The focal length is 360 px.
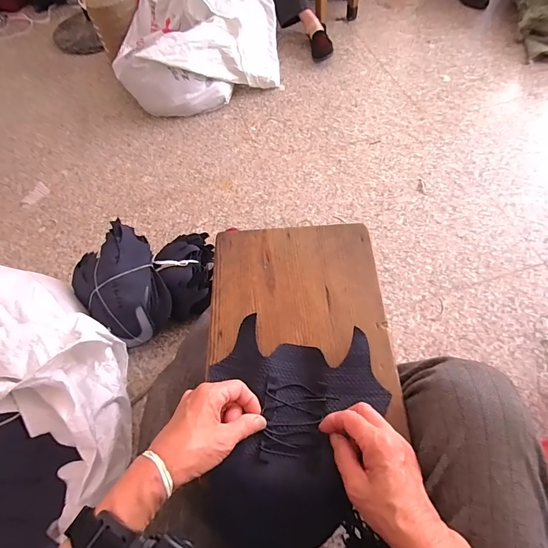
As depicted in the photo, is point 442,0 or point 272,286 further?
point 442,0

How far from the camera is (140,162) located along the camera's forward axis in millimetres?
1204

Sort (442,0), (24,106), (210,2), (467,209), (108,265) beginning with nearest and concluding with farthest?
(108,265)
(467,209)
(210,2)
(24,106)
(442,0)

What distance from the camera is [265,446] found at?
39.0 centimetres

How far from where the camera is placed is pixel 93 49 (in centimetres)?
152.1

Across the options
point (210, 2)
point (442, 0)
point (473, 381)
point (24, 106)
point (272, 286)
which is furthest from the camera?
point (442, 0)

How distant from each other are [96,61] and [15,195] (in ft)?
2.310

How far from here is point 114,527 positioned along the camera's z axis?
0.913 ft

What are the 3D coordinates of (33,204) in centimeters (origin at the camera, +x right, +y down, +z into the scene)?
(-76.0, -22.1, 112.2)

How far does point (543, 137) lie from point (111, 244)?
134.0 cm

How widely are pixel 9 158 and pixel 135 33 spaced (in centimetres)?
65.2

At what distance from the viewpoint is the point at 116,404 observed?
27.17 inches

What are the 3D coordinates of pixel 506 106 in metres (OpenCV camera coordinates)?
(0.808, -0.582, 1.225)

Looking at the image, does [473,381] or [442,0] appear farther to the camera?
[442,0]

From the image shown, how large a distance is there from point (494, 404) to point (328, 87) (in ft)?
4.237

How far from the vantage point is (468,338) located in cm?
84.3

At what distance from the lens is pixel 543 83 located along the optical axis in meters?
1.273

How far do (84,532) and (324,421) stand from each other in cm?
22.9

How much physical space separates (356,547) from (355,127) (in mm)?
1169

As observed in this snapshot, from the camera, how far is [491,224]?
997mm

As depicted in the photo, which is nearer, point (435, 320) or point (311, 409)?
point (311, 409)

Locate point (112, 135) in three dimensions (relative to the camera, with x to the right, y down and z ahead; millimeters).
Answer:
(-582, -501, 1275)

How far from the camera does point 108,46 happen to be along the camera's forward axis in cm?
137.2
